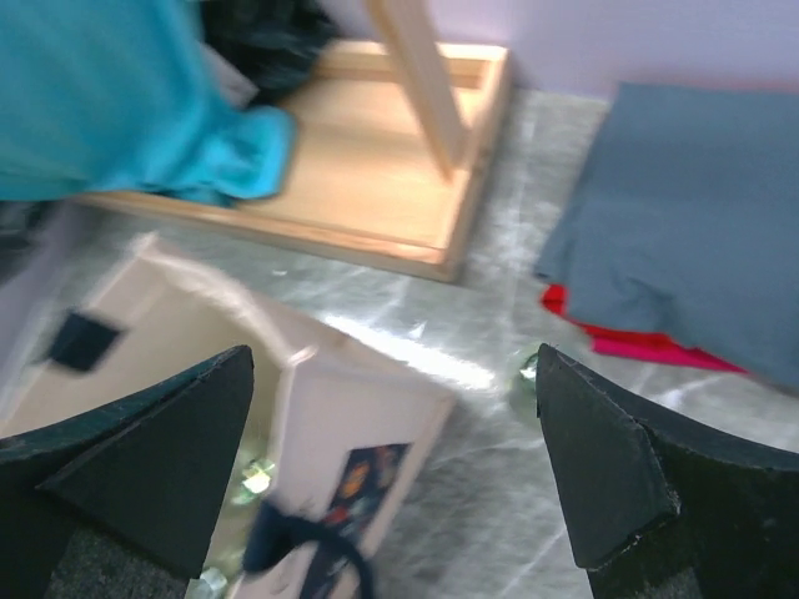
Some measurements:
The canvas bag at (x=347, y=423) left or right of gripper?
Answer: left
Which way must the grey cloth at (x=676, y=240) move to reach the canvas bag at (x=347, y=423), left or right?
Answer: left
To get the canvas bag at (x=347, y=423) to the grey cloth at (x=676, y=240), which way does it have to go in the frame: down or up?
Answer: up
